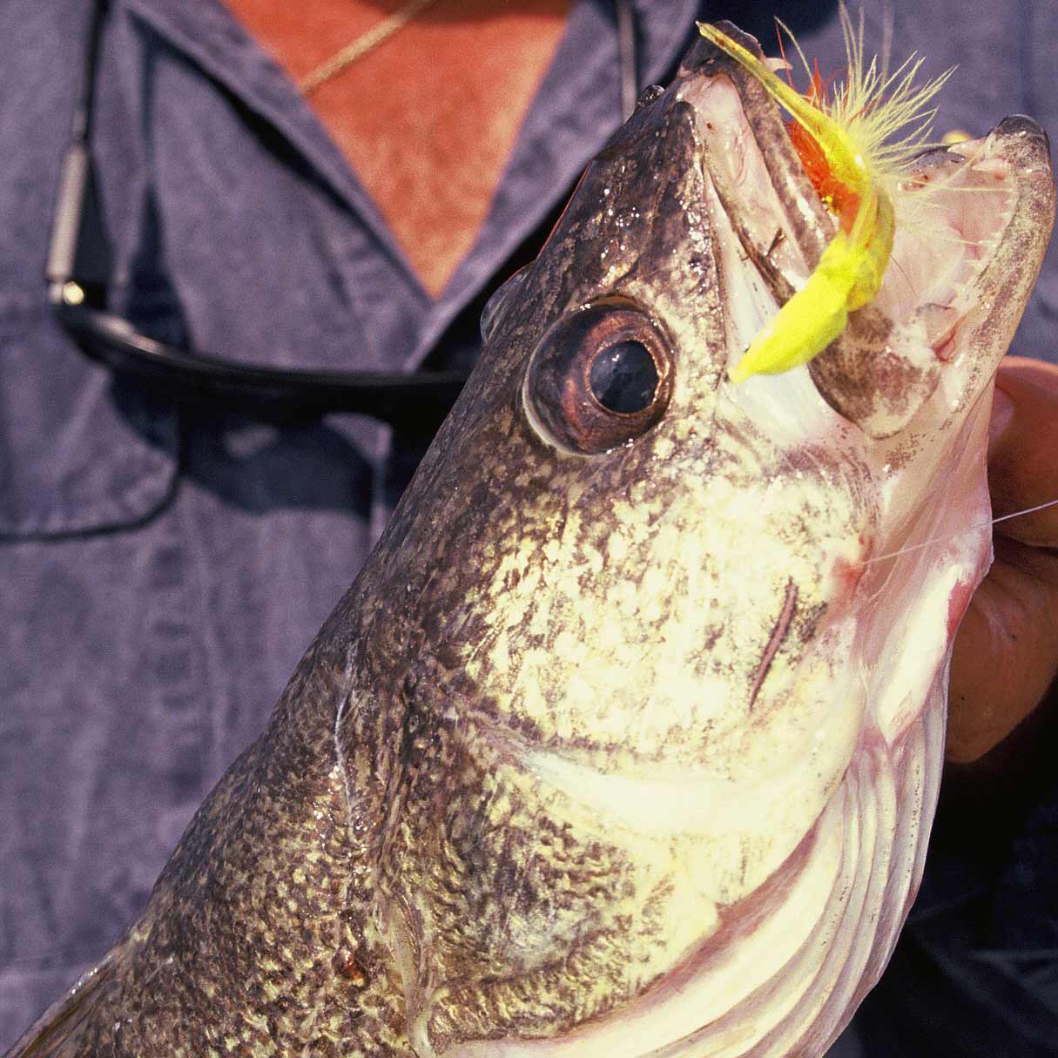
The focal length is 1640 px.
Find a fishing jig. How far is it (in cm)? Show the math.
Pixel: (841, 185)
Edges: (803, 363), (860, 26)
Apparent size = sqrt((860 - 803)^2 + (363 - 26)^2) = 342 px
Physical size ≈ 5.0 cm
Depth = focal length * physical size / apparent size = 1640 * 5.0 / 342 = 24.0 cm
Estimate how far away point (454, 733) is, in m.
0.256
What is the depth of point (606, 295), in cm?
25.2
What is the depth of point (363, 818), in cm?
27.0
